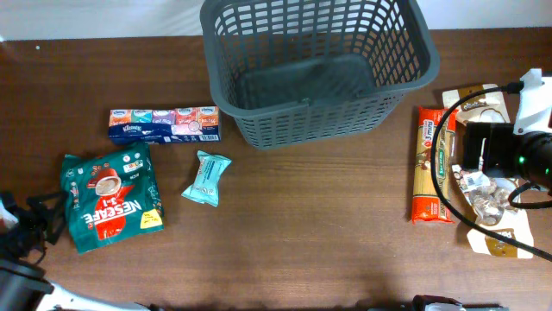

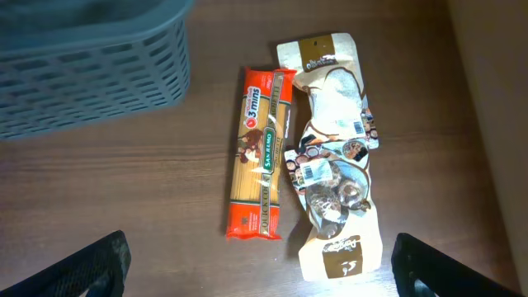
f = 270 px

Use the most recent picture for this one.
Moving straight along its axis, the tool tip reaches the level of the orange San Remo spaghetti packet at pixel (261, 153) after 330 millimeters.
